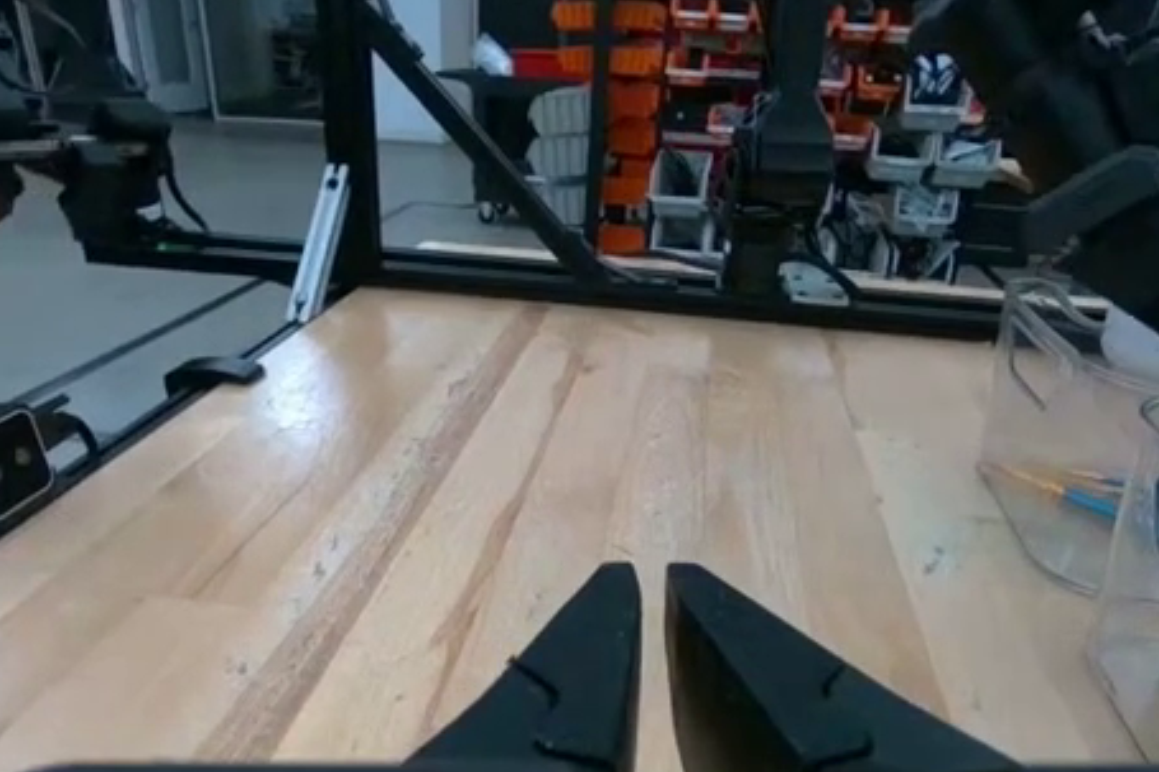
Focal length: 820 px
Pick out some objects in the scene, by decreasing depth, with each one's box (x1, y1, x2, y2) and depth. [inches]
white storage bin: [527, 135, 591, 181]; 111.8 in
orange storage bin: [601, 173, 650, 206]; 109.5 in
white storage bin: [884, 186, 960, 237]; 85.7 in
white storage bin: [866, 127, 940, 183]; 83.1 in
clear plastic container: [981, 278, 1159, 594]; 15.0 in

